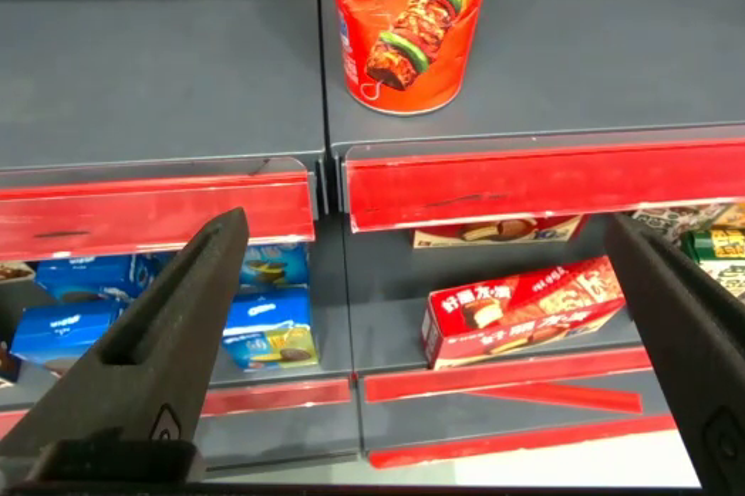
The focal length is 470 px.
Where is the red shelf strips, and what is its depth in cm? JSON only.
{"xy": [583, 176], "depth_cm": 25.9}
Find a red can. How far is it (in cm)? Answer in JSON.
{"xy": [405, 41], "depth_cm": 21.8}
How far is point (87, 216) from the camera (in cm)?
23.4
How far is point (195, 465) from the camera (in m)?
0.063
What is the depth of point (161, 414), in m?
0.076
